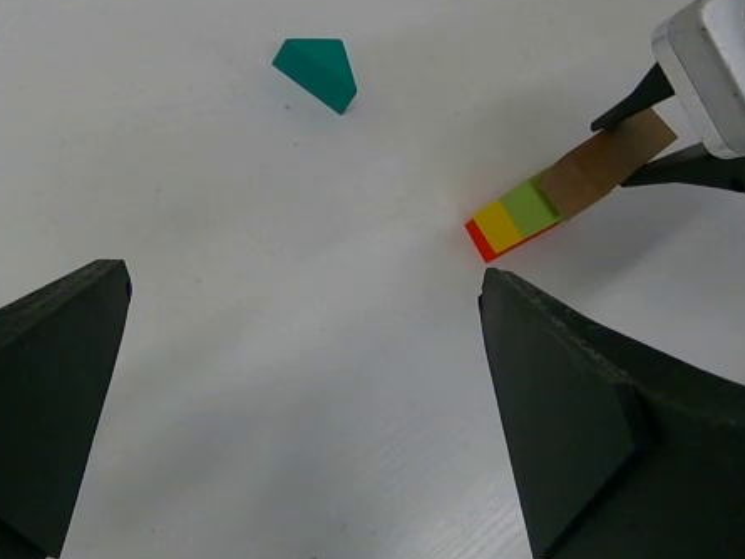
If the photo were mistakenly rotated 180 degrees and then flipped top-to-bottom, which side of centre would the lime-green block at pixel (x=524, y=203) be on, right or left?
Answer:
Left.
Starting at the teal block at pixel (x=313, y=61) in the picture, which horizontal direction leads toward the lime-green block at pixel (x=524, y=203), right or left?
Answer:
Right.
